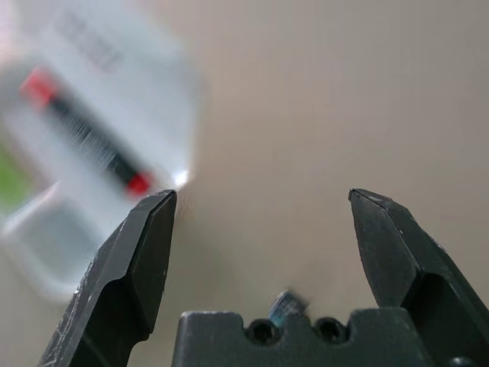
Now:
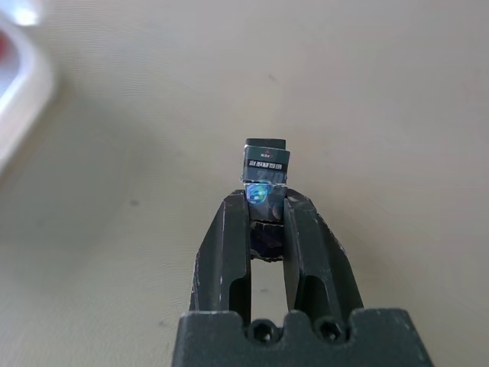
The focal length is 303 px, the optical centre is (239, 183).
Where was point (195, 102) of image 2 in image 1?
[259, 244]
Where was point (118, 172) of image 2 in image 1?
[195, 281]
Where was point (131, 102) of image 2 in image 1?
[216, 234]
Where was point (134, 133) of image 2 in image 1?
[213, 256]
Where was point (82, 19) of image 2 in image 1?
[198, 174]
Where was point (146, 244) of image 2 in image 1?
hidden
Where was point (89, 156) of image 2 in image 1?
[179, 265]
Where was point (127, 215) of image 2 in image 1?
hidden
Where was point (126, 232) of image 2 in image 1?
hidden
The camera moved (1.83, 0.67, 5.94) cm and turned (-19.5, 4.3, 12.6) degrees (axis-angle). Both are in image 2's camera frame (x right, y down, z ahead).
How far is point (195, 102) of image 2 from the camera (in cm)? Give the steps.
In image 1: (259, 244)
Lens distortion: small
Without the rotation = (259, 244) rotated by (19.5, -4.3, -12.6) degrees = (237, 137)
Shift in x = 237 - 195 = 42 px
Pixels from centre = 237 - 239 = -2 px
Depth = (focal length * move right - pixels from centre * move ahead) / shift = (303 * 1.83 - (-2) * 5.94) / 42 = (554.49 - (-11.88)) / 42 = 566.37 / 42 = 13.5 cm
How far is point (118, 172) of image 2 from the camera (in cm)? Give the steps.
In image 1: (195, 281)
Lens distortion: small
Without the rotation = (195, 281) rotated by (19.5, -4.3, -12.6) degrees = (185, 185)
Shift in x = 185 - 118 = 67 px
Pixels from centre = 185 - 239 = -54 px
Depth = (focal length * move right - pixels from centre * move ahead) / shift = (303 * 1.83 - (-54) * 5.94) / 67 = (554.49 - (-320.76)) / 67 = 875.25 / 67 = 13.1 cm
